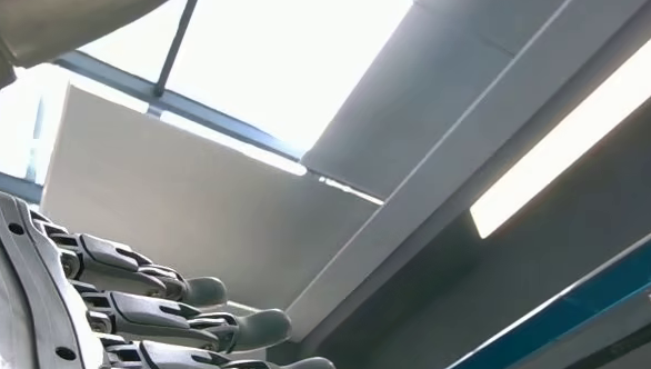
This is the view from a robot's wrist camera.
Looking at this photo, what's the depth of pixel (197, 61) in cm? 283 cm
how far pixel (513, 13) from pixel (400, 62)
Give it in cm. 65 cm
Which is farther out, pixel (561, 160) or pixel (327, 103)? pixel (327, 103)
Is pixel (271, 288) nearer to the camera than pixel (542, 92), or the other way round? pixel (542, 92)
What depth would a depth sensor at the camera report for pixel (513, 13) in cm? 281 cm
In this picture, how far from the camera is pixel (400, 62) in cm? 290 cm
